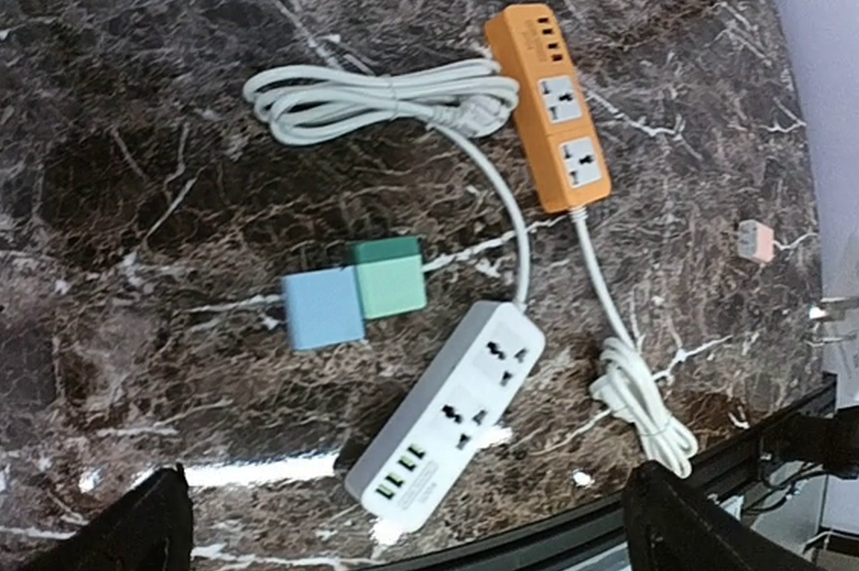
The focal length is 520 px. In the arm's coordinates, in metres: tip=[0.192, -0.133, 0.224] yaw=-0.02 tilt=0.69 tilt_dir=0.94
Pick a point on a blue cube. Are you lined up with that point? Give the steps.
Blue cube: at (321, 299)
Where the gripper would land if lowered straight down: (252, 367)
Offset right in the picture ~ 0.035 m
Offset up in the picture ~ 0.040 m
Picture right, in the arm's axes = (cos(yaw), sin(yaw)) = (cos(-0.02), sin(-0.02)) = (1.000, -0.020)
Picture up, in the arm's axes = (-sin(yaw), cos(yaw)) = (0.020, 1.000)
Move = offset right * picture right + offset up * picture up = 0.035 * (1.000, -0.020) + 0.040 * (0.020, 1.000) = (0.036, 0.039) m
Goal = tip + move = (0.192, -0.133) + (0.036, 0.039) = (0.228, -0.094) m
Distance to move = sqrt(0.036**2 + 0.039**2) = 0.053 m
Lined up (within 0.02 m)? 0.053 >= 0.02, so no
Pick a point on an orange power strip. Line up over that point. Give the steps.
Orange power strip: at (555, 125)
Where the gripper would land if lowered straight down: (252, 367)
Offset right in the picture ~ 0.205 m
Offset up in the picture ~ 0.161 m
Picture right, in the arm's axes = (cos(yaw), sin(yaw)) = (cos(-0.02), sin(-0.02)) = (1.000, -0.020)
Picture up, in the arm's axes = (-sin(yaw), cos(yaw)) = (0.020, 1.000)
Move = offset right * picture right + offset up * picture up = 0.205 * (1.000, -0.020) + 0.161 * (0.020, 1.000) = (0.208, 0.157) m
Goal = tip + move = (0.192, -0.133) + (0.208, 0.157) = (0.400, 0.024) m
Distance to move = sqrt(0.208**2 + 0.157**2) = 0.261 m
Already lined up (within 0.02 m)? 0.261 >= 0.02, so no
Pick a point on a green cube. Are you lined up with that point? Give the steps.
Green cube: at (389, 263)
Where the gripper would land if lowered straight down: (252, 367)
Offset right in the picture ~ 0.077 m
Offset up in the picture ~ 0.061 m
Picture right, in the arm's axes = (cos(yaw), sin(yaw)) = (cos(-0.02), sin(-0.02)) = (1.000, -0.020)
Picture up, in the arm's axes = (-sin(yaw), cos(yaw)) = (0.020, 1.000)
Move = offset right * picture right + offset up * picture up = 0.077 * (1.000, -0.020) + 0.061 * (0.020, 1.000) = (0.078, 0.059) m
Goal = tip + move = (0.192, -0.133) + (0.078, 0.059) = (0.270, -0.074) m
Distance to move = sqrt(0.078**2 + 0.059**2) = 0.098 m
Lined up (within 0.02 m)? 0.098 >= 0.02, so no
